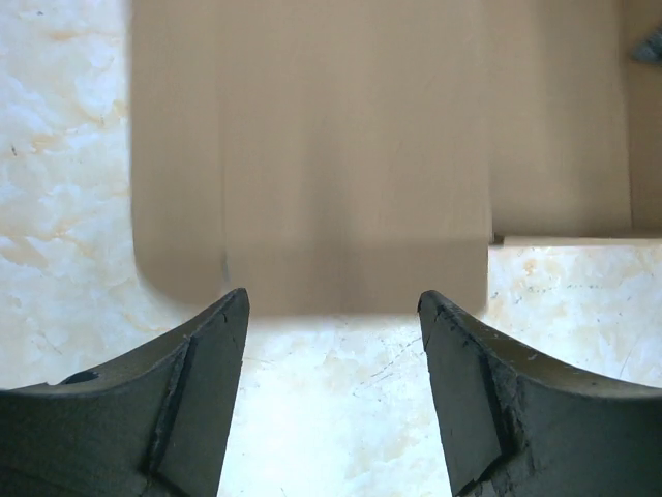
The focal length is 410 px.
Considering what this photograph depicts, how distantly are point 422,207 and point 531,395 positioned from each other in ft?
0.860

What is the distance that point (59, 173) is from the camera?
10.28 inches

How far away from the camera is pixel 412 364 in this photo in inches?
12.38

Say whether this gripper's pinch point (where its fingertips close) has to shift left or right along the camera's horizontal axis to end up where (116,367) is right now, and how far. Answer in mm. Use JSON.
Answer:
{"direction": "left", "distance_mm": 46}

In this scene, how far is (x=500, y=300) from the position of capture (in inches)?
13.13

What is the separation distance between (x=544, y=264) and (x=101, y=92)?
1.195ft

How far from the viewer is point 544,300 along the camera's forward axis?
344 millimetres

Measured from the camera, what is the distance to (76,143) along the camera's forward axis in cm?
26.4

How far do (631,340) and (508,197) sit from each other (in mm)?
180

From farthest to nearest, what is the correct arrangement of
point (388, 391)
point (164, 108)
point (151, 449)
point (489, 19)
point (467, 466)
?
point (489, 19) → point (388, 391) → point (164, 108) → point (467, 466) → point (151, 449)

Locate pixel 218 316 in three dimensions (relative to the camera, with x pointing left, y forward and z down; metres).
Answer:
(0.033, 0.114, 0.019)

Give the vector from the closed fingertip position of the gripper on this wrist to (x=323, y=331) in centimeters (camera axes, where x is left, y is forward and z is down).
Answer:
(1.1, 15.0, 4.2)

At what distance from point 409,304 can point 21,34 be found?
1.056 ft

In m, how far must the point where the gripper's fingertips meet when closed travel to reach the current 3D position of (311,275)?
0.150

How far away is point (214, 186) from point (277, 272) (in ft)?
0.246

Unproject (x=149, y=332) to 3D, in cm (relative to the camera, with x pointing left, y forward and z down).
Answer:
(12.6, 27.1, 5.7)

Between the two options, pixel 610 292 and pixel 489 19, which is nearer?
pixel 489 19

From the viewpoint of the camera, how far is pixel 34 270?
25.6cm

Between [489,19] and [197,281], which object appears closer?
[197,281]

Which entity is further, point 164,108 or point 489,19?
point 489,19

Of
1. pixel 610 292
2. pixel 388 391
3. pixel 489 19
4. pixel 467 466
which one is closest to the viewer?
pixel 467 466

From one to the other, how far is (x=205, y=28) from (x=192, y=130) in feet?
0.245

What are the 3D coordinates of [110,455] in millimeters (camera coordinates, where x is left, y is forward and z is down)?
(34, 60, 31)

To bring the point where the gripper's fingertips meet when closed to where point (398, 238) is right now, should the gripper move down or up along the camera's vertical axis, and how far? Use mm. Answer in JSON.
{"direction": "up", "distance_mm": 27}

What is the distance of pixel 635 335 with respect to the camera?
36.6cm

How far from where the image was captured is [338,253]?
0.303 m

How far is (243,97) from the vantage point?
290 mm
